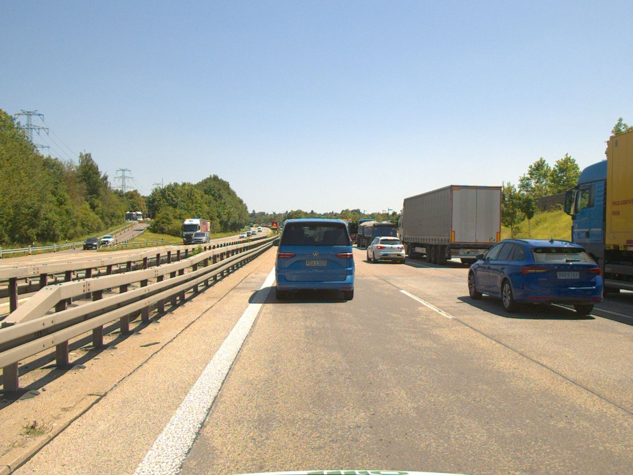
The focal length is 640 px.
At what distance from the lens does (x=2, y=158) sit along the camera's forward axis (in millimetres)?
76361

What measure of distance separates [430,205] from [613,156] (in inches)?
818

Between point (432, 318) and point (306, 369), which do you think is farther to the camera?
point (432, 318)

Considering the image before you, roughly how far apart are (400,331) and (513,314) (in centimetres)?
328

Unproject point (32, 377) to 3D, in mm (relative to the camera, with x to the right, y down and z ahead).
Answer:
(-3038, 1419, 6868)

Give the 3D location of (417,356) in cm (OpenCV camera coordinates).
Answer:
(128, 144, 809)

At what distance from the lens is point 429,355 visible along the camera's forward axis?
8154mm

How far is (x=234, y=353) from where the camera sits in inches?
326

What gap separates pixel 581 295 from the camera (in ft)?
38.6

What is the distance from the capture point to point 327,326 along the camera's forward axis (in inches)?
425

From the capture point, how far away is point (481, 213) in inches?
1250

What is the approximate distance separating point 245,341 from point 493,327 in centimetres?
419

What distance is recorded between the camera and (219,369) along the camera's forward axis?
730 centimetres

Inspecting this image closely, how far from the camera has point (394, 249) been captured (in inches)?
1348

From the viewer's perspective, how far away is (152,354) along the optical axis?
27.3 ft

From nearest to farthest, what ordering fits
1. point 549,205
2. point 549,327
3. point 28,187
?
1. point 549,327
2. point 549,205
3. point 28,187

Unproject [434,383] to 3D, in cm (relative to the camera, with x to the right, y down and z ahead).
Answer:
(123, 144, 663)

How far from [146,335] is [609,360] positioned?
6.64 m

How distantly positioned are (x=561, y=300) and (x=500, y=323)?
1380mm

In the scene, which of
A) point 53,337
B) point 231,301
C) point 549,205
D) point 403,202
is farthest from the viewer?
point 549,205

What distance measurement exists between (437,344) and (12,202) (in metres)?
74.5

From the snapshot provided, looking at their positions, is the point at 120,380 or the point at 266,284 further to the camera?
the point at 266,284

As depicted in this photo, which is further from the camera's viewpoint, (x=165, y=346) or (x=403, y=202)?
(x=403, y=202)
